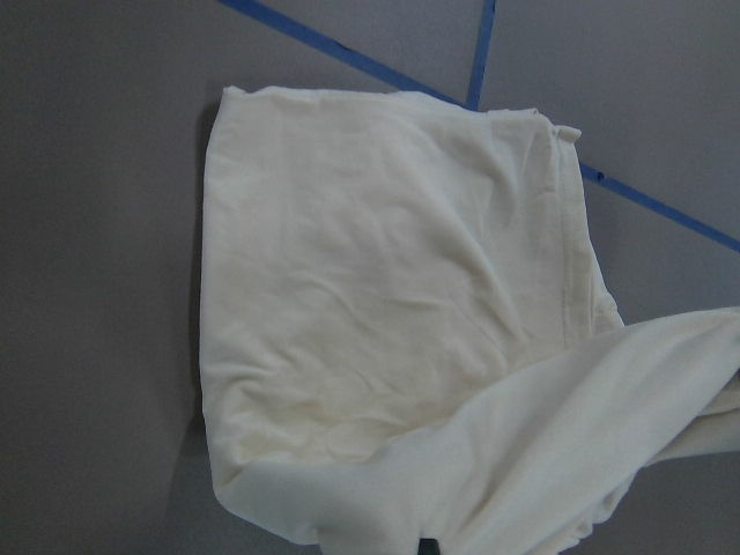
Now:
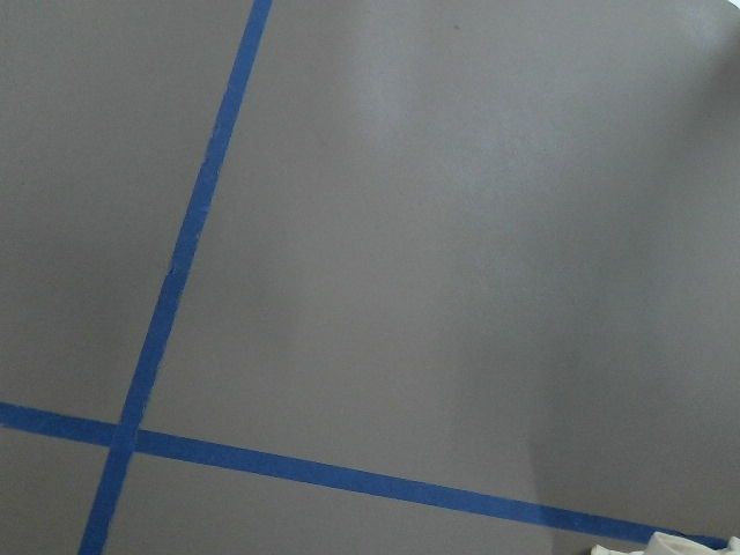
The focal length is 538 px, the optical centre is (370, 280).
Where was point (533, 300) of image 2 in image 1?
out of view
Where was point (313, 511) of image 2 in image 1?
out of view
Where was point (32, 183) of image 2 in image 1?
out of view
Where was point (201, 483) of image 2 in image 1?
out of view
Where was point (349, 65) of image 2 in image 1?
out of view
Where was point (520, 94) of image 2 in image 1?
out of view
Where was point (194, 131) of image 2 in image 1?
out of view
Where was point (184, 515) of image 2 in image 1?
out of view
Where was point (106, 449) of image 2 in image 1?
out of view
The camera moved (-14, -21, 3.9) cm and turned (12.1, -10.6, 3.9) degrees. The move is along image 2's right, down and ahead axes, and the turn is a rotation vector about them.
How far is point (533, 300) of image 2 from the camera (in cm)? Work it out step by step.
Same point in image 1: out of view, so can't triangulate
Estimated depth ≈ 31.3 cm
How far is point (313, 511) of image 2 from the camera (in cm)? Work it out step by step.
Same point in image 1: out of view, so can't triangulate
Estimated depth ≈ 25.3 cm
